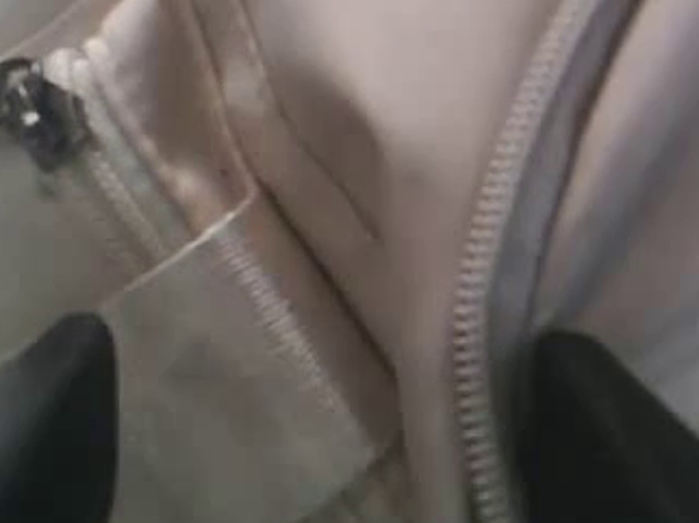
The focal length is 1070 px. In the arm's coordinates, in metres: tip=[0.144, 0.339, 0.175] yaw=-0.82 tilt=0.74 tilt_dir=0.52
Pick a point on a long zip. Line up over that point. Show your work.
Long zip: at (506, 194)
Going straight down, the gripper lands at: (322, 409)
Gap right in the image: about 0.015 m
Gap up in the image: about 0.020 m
Image right, in the arm's axes = (cos(yaw), sin(yaw)) = (cos(-0.82), sin(-0.82)) = (0.682, -0.731)
Image up, in the arm's axes = (-sin(yaw), cos(yaw)) = (0.731, 0.682)
Move = gap right * image right + gap up * image up = 0.015 * (0.682, -0.731) + 0.020 * (0.731, 0.682) = (0.025, 0.003) m
New position = tip + move = (0.144, 0.339) + (0.025, 0.003) = (0.169, 0.342) m
Distance to move = sqrt(0.025^2 + 0.003^2) = 0.025 m
Lined up to begin with (within 0.02 m)? 0.025 >= 0.02, so no
